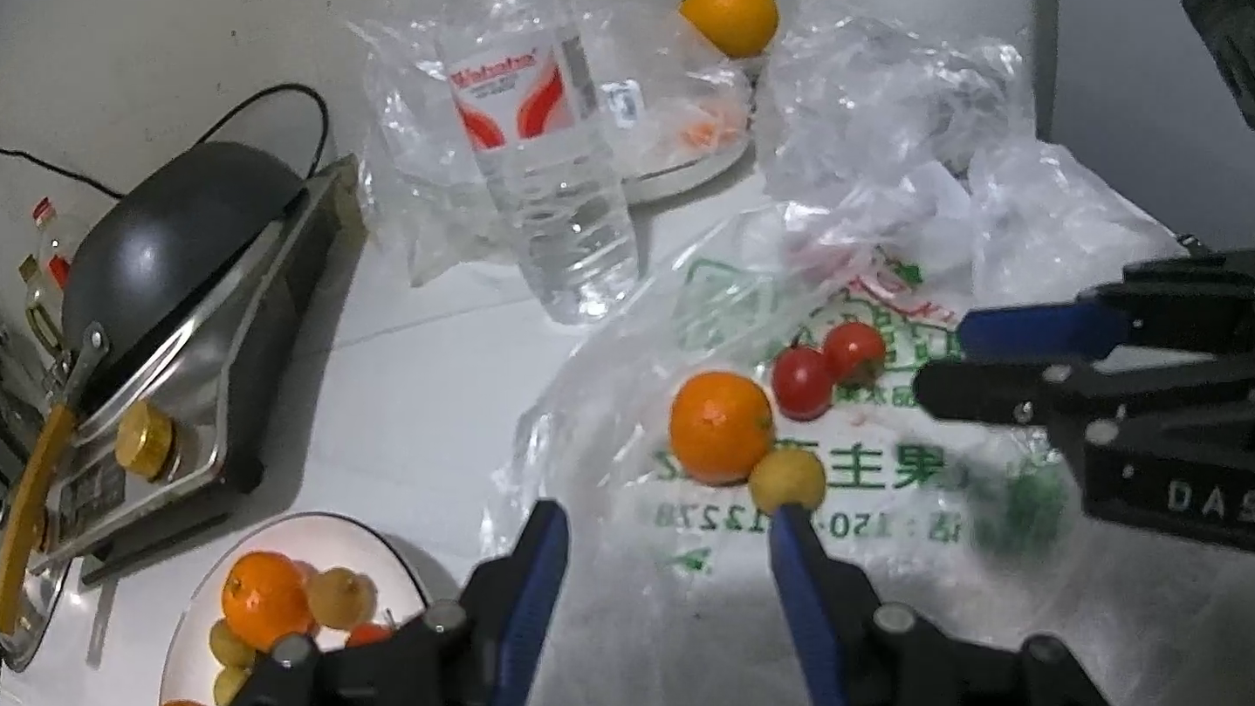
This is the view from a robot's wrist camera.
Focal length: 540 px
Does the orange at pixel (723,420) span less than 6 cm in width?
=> Yes.
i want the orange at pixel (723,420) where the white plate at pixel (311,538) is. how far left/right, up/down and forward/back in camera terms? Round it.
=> Left: 17 cm / down: 5 cm / forward: 0 cm.
